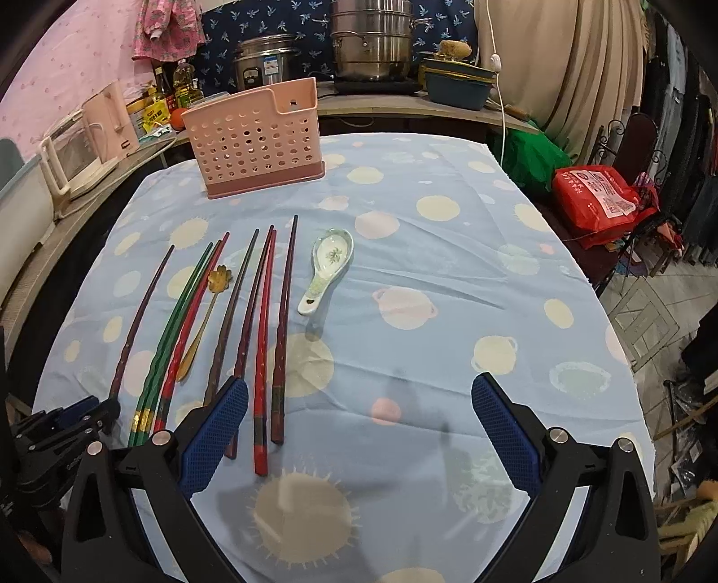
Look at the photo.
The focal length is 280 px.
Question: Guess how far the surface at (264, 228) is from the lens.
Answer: The surface at (264, 228) appears at a camera distance of 29.7 centimetres.

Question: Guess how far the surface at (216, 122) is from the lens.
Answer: The surface at (216, 122) appears at a camera distance of 27.3 centimetres.

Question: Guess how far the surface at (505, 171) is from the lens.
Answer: The surface at (505, 171) appears at a camera distance of 79.7 centimetres.

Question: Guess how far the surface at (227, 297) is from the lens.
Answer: The surface at (227, 297) appears at a camera distance of 23.6 centimetres.

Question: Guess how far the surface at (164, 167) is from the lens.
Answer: The surface at (164, 167) appears at a camera distance of 60.5 centimetres.

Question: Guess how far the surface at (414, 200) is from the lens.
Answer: The surface at (414, 200) appears at a camera distance of 32.0 centimetres.

